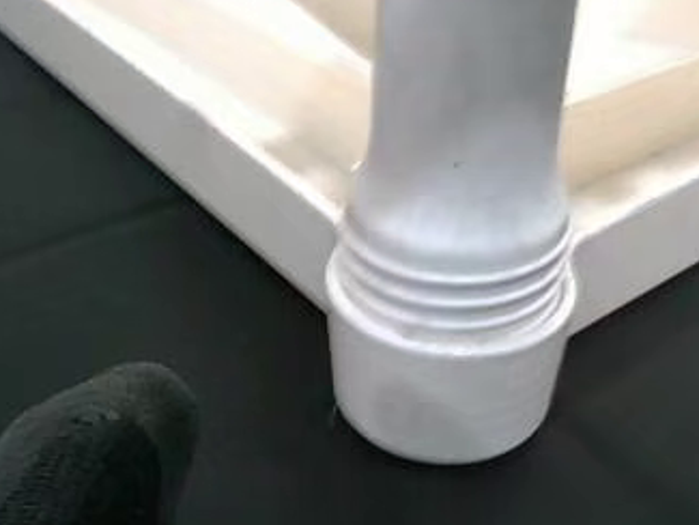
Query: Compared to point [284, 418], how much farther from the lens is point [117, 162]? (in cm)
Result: The difference in camera distance, point [117, 162] minus point [284, 418], is 9.6 cm.
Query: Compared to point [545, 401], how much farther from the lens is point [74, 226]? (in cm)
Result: The difference in camera distance, point [74, 226] minus point [545, 401], is 8.3 cm.
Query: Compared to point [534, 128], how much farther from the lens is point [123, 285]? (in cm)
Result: The difference in camera distance, point [123, 285] minus point [534, 128], is 9.4 cm.
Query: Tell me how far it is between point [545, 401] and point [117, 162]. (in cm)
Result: Measured point to point, point [545, 401] and point [117, 162] are 17.5 cm apart.
